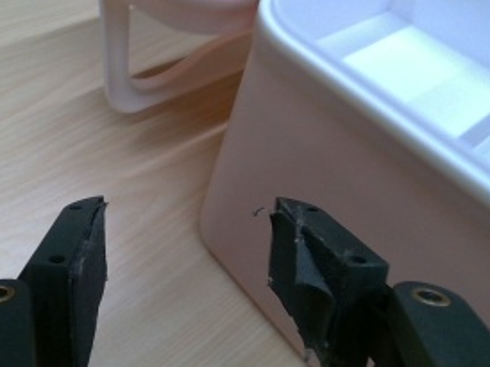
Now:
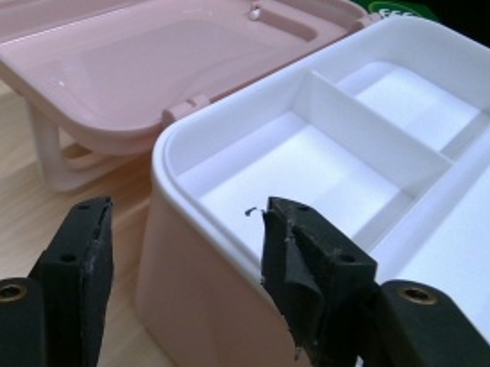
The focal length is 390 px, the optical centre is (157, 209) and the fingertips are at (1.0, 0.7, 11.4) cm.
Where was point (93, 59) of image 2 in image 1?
out of view
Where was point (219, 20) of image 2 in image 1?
out of view
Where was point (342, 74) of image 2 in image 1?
out of view
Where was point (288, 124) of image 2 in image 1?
[387, 23]
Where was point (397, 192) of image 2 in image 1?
out of view
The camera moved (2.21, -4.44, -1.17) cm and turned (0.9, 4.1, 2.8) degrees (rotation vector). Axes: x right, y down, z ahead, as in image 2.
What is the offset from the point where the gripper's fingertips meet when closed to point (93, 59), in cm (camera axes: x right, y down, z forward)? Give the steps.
In image 1: out of view, so can't triangulate
Depth ~ 24.3 cm
Right of the camera = (x - centre x) * depth / focal length = (93 - 157) * 24.3 / 390 = -4.0 cm
Down from the camera = (y - centre y) * depth / focal length = (59 - 209) * 24.3 / 390 = -9.3 cm
From the fingertips = (right, down, depth) - fingertips = (-4.0, -9.3, 24.3) - (1.0, 0.7, 11.4) = (-5.0, -10.0, 12.9) cm
Would the fingertips close on that exact spot? no
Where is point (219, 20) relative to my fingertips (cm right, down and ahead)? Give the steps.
In image 1: out of view, so can't triangulate
Depth ~ 29.4 cm
Right of the camera ~ 4.7 cm
Down from the camera ~ -14.4 cm
From the fingertips = (right, down, depth) - fingertips = (4.7, -14.4, 29.4) - (1.0, 0.7, 11.4) = (3.7, -15.1, 18.0) cm
Would the fingertips close on that exact spot? no
